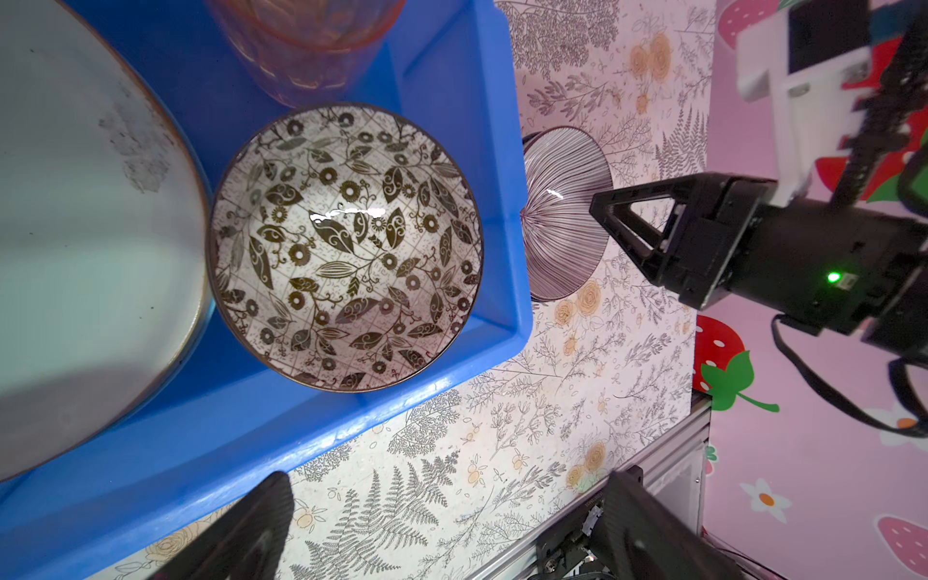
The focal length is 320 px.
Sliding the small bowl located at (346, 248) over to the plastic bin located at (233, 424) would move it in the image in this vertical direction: down.
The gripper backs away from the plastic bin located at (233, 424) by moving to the right.
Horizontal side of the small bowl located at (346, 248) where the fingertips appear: right
